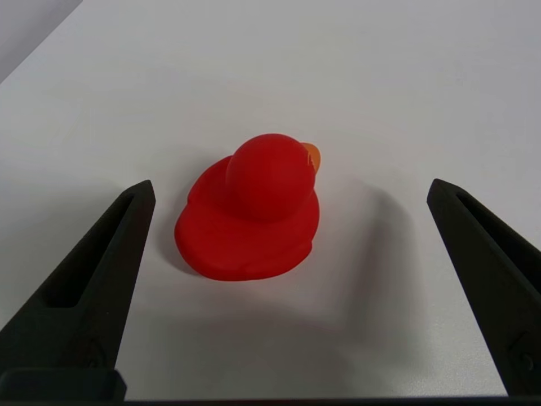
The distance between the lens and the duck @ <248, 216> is 113 millimetres.
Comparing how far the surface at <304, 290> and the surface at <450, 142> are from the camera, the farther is the surface at <450, 142>.
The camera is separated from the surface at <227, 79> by 168 millimetres.
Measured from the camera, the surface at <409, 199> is 142 millimetres away.
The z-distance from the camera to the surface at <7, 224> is 143 millimetres.
